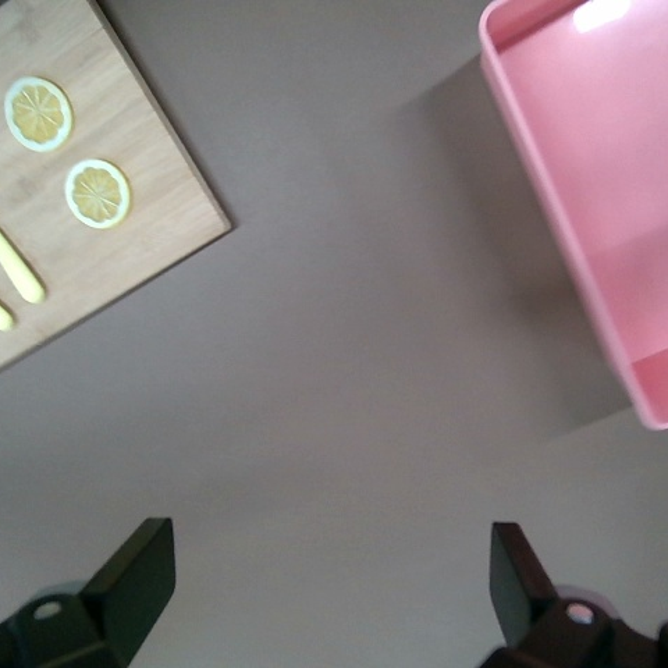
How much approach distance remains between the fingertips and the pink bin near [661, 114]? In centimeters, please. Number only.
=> 29.3
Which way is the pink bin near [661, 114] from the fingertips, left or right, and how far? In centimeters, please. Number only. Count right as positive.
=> 24.9
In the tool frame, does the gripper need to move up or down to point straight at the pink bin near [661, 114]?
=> up
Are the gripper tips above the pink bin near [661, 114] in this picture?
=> no
